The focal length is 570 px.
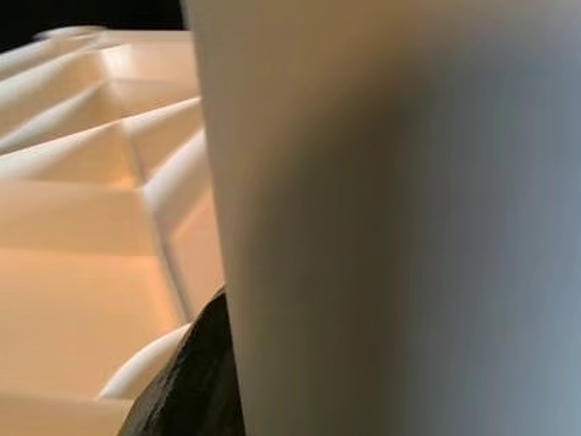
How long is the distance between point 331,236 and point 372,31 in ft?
0.062

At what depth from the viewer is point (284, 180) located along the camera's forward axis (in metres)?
0.054

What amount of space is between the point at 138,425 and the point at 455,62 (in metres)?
0.049

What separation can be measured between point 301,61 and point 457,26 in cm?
1.3

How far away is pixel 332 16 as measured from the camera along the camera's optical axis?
47mm

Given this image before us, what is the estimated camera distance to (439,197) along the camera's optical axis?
5.1 centimetres

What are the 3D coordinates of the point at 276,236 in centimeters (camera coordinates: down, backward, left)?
(0.2, -5.7, 0.1)

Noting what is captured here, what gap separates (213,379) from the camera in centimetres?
6.4

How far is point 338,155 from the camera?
5.1 cm

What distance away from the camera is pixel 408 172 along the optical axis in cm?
5.0

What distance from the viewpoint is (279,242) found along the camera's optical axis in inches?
2.23

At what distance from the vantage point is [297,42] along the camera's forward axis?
0.160 feet

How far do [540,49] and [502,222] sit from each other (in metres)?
0.015

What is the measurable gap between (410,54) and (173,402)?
44mm

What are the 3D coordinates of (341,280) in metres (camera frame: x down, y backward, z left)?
(0.006, -0.056, -0.005)

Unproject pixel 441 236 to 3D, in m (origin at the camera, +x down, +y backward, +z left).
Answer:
(0.002, -0.052, -0.014)

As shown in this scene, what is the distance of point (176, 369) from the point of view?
66mm
